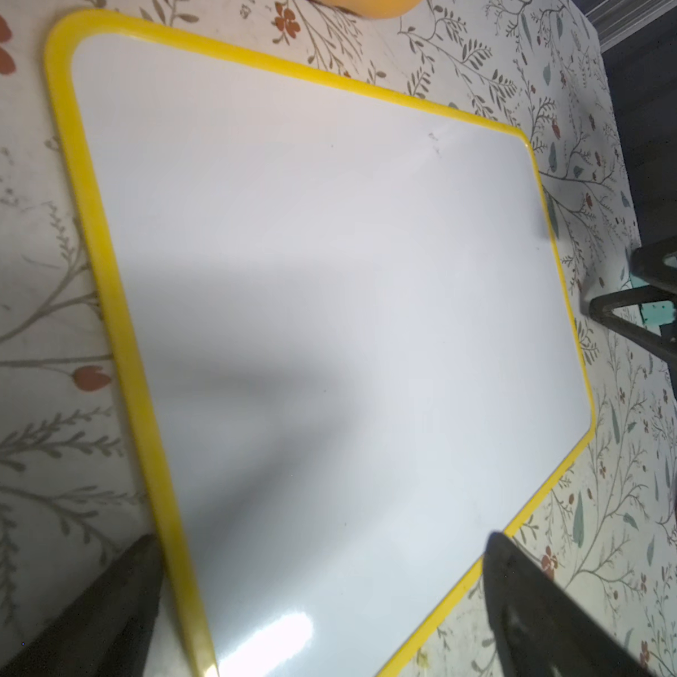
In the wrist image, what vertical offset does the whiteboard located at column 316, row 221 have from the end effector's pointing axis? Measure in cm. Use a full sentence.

The vertical component of the whiteboard's offset from the gripper axis, in the wrist image, is 6.0 centimeters up.

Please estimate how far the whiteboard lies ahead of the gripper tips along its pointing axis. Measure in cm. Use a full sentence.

Projected onto the approach axis, the distance from the fingertips to the whiteboard comes to 8.4 centimeters.

